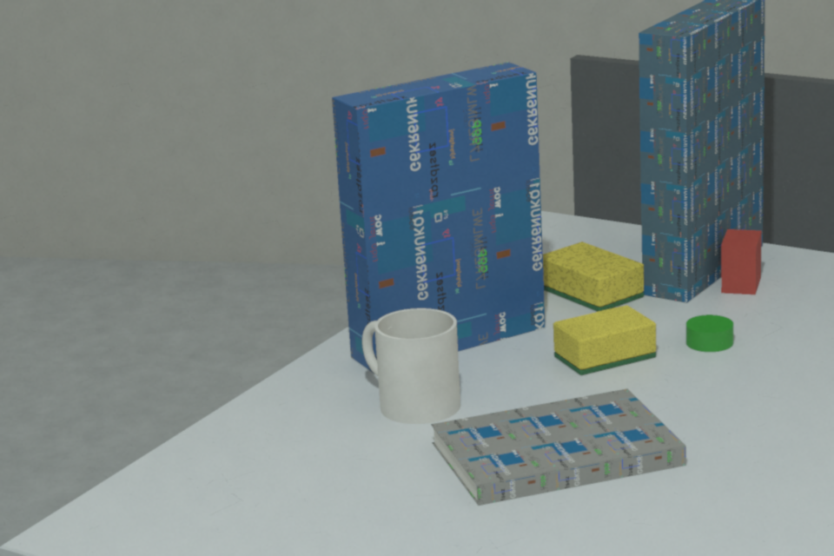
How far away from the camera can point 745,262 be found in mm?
2130

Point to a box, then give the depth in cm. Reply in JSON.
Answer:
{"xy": [699, 141], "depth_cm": 209.0}

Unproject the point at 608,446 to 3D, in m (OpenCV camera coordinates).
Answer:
(0.175, 0.154, 1.763)

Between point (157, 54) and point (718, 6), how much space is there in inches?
104.39

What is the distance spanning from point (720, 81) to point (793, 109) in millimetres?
281

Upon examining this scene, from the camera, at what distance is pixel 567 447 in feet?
5.79

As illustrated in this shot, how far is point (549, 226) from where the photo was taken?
2.39m

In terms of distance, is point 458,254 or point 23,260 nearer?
point 458,254

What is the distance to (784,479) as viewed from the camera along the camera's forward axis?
1.73 metres

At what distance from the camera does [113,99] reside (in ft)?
15.32

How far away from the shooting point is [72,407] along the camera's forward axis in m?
4.00

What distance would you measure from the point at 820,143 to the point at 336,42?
227.9 cm

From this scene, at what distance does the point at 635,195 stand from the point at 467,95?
622 millimetres

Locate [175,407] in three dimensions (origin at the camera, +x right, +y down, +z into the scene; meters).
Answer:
(-0.499, 0.266, 3.972)

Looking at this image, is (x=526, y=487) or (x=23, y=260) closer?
(x=526, y=487)

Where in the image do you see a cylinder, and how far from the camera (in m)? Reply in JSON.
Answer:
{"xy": [710, 333], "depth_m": 1.992}

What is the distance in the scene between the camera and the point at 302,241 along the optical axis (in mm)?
4701

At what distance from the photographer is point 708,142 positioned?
210.9cm

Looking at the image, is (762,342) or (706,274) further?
(706,274)
